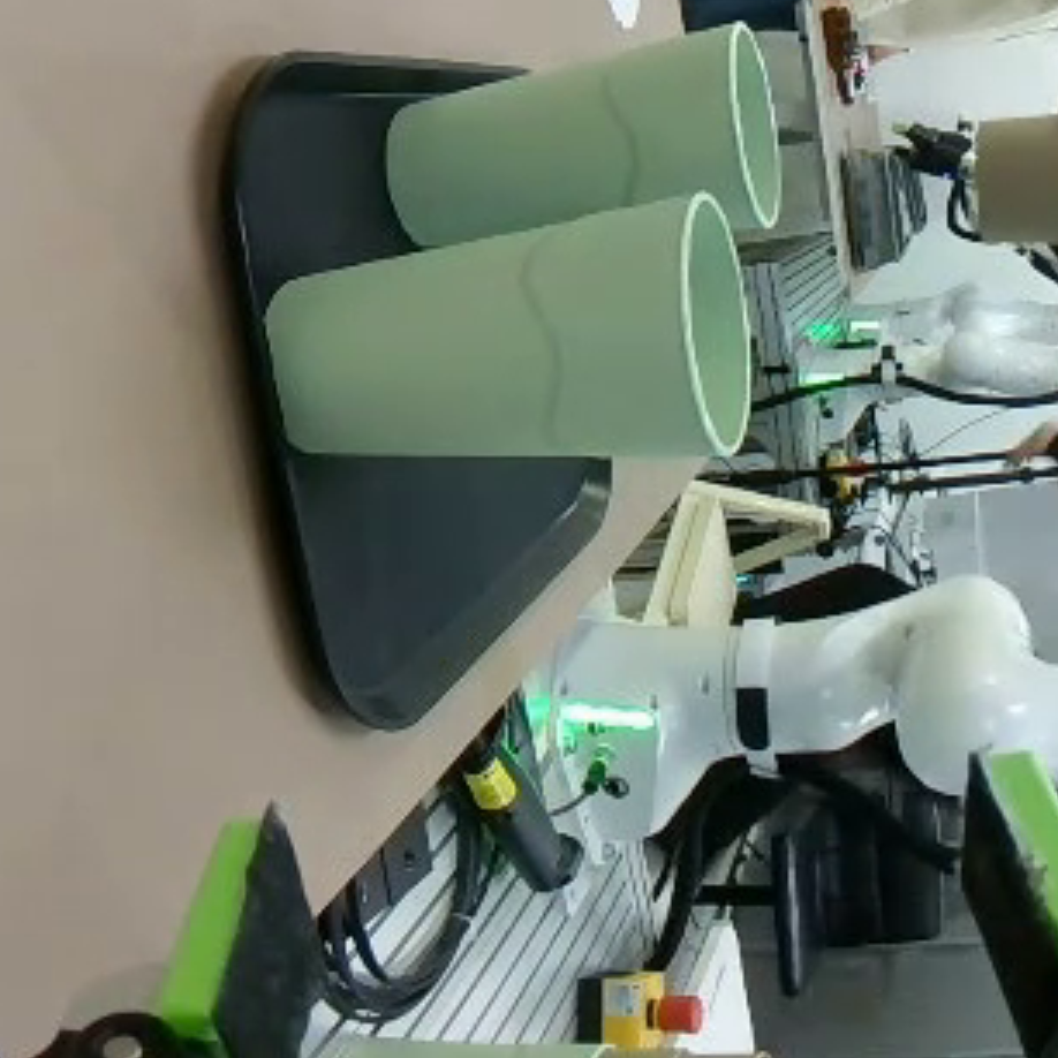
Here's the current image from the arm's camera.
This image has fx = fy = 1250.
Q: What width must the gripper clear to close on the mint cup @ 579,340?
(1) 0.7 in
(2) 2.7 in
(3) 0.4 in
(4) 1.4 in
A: (2)
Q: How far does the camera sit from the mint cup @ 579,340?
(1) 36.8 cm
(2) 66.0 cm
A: (1)
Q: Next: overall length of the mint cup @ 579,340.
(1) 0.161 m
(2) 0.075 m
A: (1)
